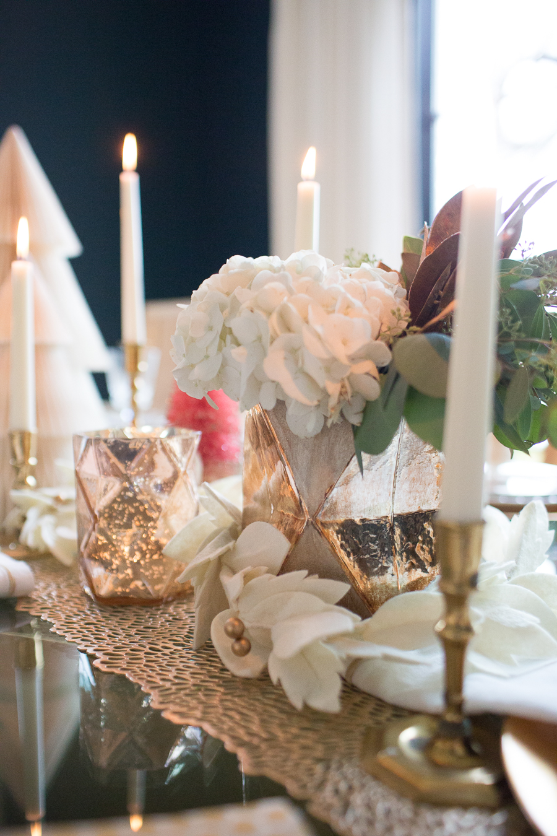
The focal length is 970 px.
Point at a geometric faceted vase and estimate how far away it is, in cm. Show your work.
Location: (346, 505)
Edges: (246, 436), (436, 566)
Apparent size = √((436 - 246)² + (566 - 436)²) = 230 px
True size ≈ 15.0 cm
Depth = focal length × true size / apparent size = 970 × 15.0 / 230 = 63.3 cm
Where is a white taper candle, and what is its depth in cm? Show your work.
Location: (470, 362)
Edges: (460, 520), (480, 189)
Apparent size = √((480 - 460)² + (520 - 189)²) = 332 px
True size ≈ 16.2 cm
Depth = focal length × true size / apparent size = 970 × 16.2 / 332 = 47.3 cm
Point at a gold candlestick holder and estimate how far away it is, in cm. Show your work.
Location: (452, 735)
Edges: (434, 804), (462, 522)
Apparent size = √((462 - 434)² + (804 - 522)²) = 283 px
True size ≈ 14.2 cm
Depth = focal length × true size / apparent size = 970 × 14.2 / 283 = 48.7 cm
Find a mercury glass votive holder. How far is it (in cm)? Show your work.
Location: (133, 511)
Edges: (124, 603), (140, 429)
Apparent size = √((140 - 124)² + (603 - 429)²) = 175 px
True size ≈ 13.3 cm
Depth = focal length × true size / apparent size = 970 × 13.3 / 175 = 73.7 cm
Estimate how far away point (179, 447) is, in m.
0.757
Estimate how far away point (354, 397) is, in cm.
58.3
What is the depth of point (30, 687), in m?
0.599
